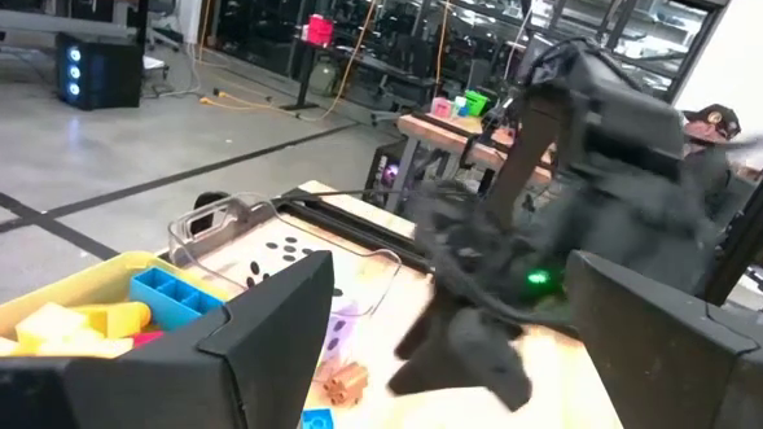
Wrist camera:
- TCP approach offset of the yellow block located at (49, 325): 21cm
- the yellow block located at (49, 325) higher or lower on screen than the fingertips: Lower
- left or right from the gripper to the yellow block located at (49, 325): Left
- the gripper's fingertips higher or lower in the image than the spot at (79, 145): Lower
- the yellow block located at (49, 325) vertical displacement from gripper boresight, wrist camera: 17cm down
